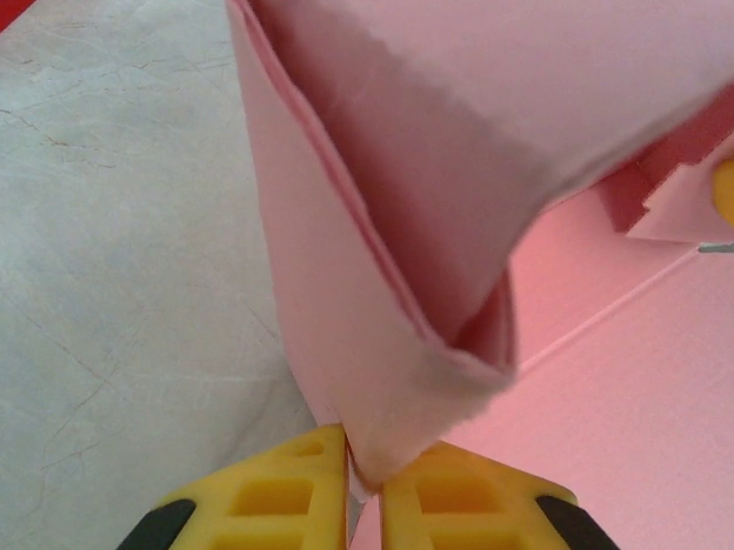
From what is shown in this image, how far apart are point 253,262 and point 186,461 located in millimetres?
57

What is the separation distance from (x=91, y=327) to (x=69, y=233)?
28 mm

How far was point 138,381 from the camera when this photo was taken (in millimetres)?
122

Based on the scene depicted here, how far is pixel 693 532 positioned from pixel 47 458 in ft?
0.61

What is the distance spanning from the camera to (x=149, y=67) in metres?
0.15

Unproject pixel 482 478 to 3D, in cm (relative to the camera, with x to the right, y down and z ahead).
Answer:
(1.7, 3.0, 6.8)

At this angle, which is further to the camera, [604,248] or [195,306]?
[604,248]

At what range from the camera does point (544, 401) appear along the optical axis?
0.14 meters

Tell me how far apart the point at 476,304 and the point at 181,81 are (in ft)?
0.46

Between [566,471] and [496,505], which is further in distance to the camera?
[566,471]

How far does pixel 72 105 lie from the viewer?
0.14 metres

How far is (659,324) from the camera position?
0.16 metres

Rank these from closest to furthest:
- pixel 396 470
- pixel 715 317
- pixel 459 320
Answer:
pixel 459 320
pixel 396 470
pixel 715 317

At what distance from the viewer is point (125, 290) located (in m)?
0.13

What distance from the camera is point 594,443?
5.67 inches

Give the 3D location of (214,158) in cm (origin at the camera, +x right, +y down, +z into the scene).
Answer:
(-4.8, -3.7, 14.3)

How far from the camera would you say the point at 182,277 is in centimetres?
13.2
